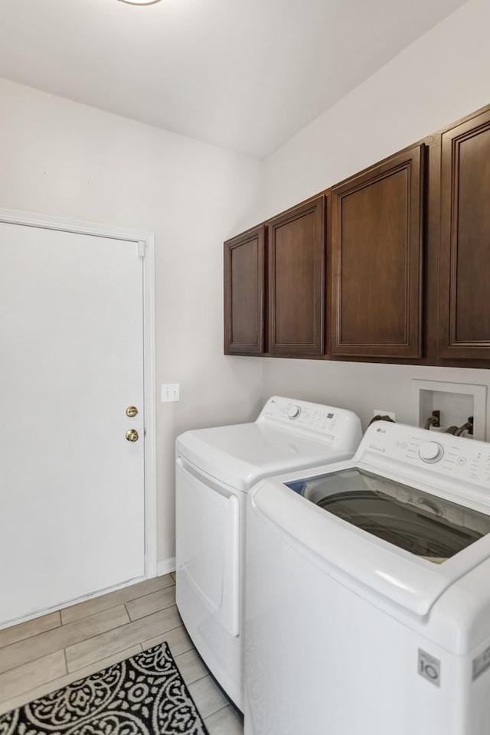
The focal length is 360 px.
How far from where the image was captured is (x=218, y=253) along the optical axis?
2.42 meters

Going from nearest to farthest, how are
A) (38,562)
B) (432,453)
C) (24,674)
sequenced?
(432,453) < (24,674) < (38,562)

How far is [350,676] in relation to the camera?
0.83 metres

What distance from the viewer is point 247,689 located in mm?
1264

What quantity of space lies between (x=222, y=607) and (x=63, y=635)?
0.96m

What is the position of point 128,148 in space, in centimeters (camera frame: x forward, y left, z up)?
(208, 67, 125)

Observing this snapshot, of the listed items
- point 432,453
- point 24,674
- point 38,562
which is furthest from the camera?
point 38,562

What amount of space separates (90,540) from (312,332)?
1679 millimetres

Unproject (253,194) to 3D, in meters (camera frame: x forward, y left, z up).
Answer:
(2.57, -0.06, 1.21)

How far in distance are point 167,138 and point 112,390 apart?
154 cm

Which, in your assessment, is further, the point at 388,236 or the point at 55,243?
the point at 55,243

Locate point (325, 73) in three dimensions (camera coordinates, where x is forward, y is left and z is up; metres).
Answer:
(1.75, -0.39, 1.41)

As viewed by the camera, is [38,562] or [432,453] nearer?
[432,453]

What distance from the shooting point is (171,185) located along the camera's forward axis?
223 centimetres

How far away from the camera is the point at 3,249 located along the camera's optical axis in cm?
178

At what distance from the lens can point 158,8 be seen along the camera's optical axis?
139 cm

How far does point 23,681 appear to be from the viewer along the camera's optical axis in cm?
155

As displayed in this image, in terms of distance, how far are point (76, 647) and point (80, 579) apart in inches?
14.2

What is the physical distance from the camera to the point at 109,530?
2.11 metres

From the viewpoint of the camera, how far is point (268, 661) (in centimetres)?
113

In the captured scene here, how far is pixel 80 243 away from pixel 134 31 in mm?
950

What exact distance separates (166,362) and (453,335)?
5.23ft
